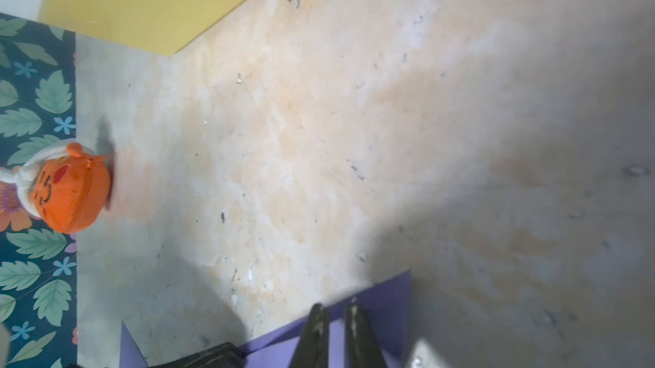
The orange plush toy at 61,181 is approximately 9.9 cm in width.
